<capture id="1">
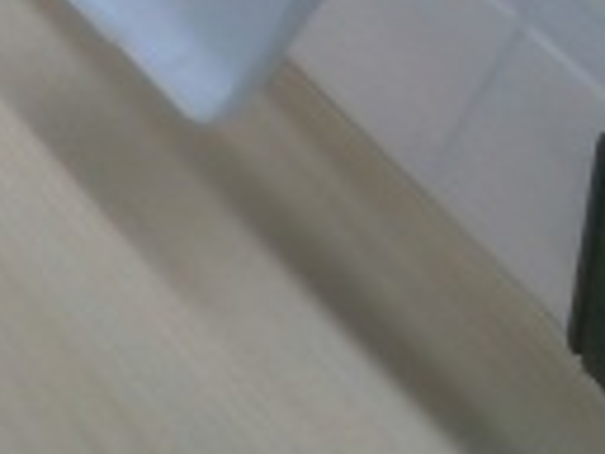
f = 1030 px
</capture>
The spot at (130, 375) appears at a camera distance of 21.8 cm.
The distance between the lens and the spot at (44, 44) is 23.5 cm.
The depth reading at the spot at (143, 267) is 22.4 cm.
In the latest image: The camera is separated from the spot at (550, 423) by 22.4 cm.
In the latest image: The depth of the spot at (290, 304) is 22.5 cm.
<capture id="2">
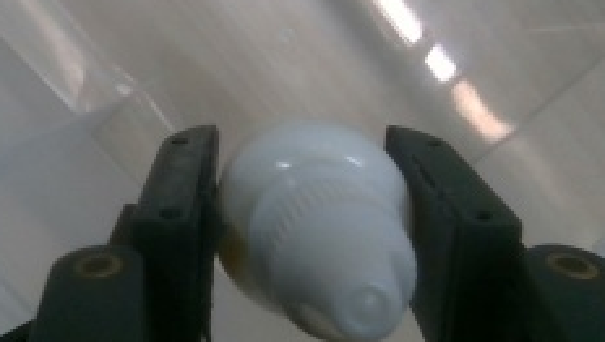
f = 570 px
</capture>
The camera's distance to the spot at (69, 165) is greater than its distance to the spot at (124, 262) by 11.2 cm.
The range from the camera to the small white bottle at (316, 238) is 7.6 cm.
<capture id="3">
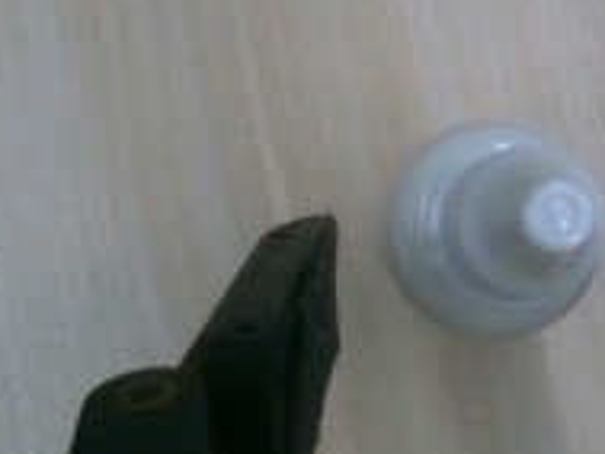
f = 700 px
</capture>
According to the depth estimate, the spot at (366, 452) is 14.3 cm from the camera.
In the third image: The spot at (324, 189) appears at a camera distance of 14.5 cm.
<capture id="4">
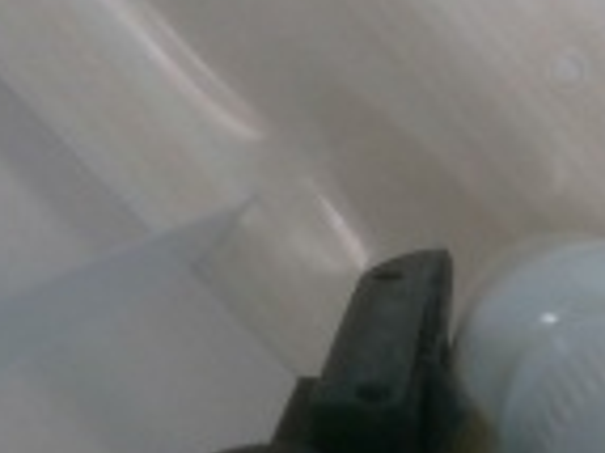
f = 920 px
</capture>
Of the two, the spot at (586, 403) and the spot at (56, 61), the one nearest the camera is the spot at (586, 403).
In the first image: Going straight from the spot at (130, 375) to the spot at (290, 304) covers 3.7 cm.
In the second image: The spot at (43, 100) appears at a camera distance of 17.6 cm.
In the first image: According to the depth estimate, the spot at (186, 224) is 22.7 cm from the camera.
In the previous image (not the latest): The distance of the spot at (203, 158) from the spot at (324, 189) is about 2.5 cm.
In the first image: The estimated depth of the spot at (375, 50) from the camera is 20.7 cm.
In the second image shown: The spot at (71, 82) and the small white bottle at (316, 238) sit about 13.1 cm from each other.
